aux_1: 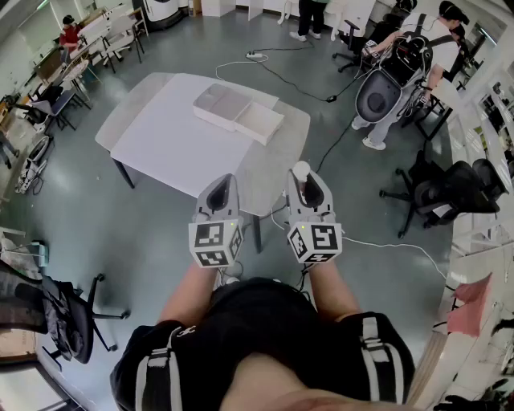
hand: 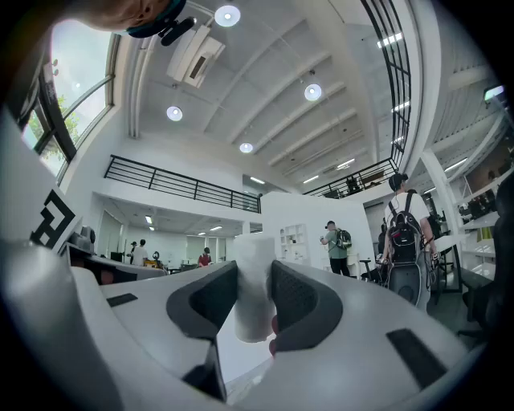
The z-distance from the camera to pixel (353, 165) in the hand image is 6.46m.
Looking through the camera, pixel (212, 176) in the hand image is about 4.72m away.
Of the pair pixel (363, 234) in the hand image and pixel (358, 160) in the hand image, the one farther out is pixel (358, 160) in the hand image.
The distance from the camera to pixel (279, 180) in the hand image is 7.53m.
